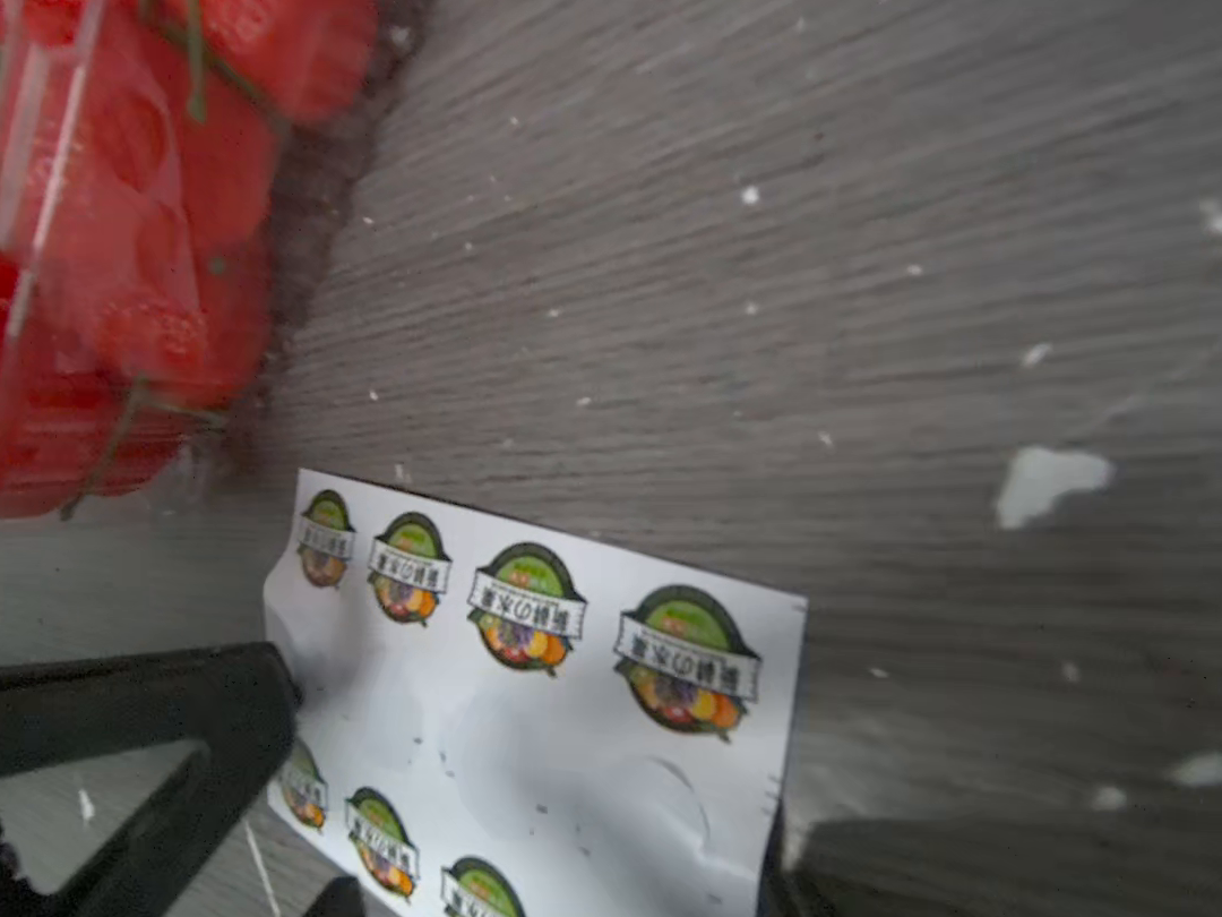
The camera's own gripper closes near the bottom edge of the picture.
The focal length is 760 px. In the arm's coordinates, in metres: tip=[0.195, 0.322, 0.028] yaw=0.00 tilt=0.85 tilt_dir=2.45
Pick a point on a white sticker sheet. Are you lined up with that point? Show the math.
White sticker sheet: pixel (534, 791)
Going straight down, the gripper lands at: (585, 909)
Offset right in the picture ≈ -0.022 m
Offset up in the picture ≈ 0.005 m
Picture right, in the arm's axes = (cos(yaw), sin(yaw)) = (cos(0.00), sin(0.00)) = (1.000, 0.000)
Picture up, in the arm's axes = (-sin(yaw), cos(yaw)) = (0.000, 1.000)
Move = offset right × picture right + offset up × picture up = -0.022 × (1.000, 0.000) + 0.005 × (0.000, 1.000) = (-0.022, 0.005) m
Goal = tip + move = (0.195, 0.322) + (-0.022, 0.005) = (0.173, 0.327) m
Distance to move = √((-0.022)² + 0.005²) = 0.023 m
Lined up (within 0.02 m)? 0.023 ≥ 0.02, so no
